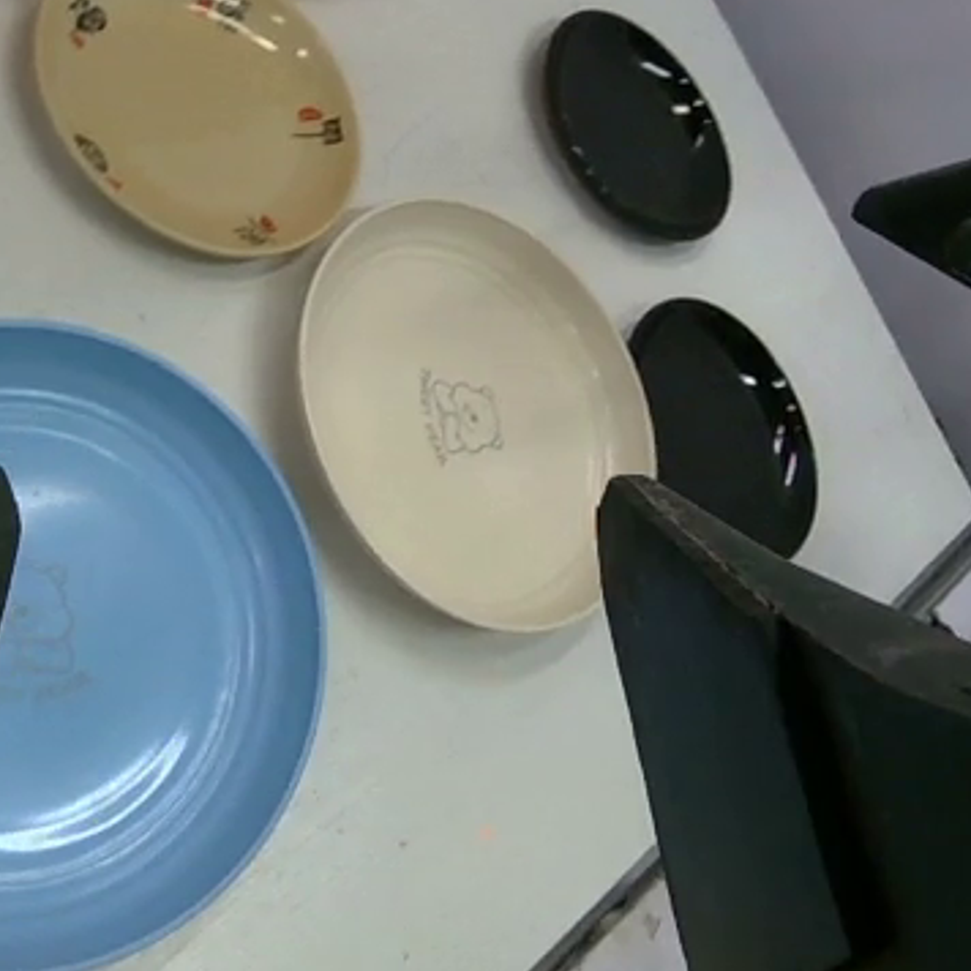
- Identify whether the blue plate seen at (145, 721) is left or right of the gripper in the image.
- I'm going with left.
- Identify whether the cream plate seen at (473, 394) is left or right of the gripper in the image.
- I'm going with right.
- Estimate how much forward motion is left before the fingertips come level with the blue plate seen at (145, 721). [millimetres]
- 55 mm or so.
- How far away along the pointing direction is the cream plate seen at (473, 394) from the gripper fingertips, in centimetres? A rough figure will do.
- Close to 23 cm.
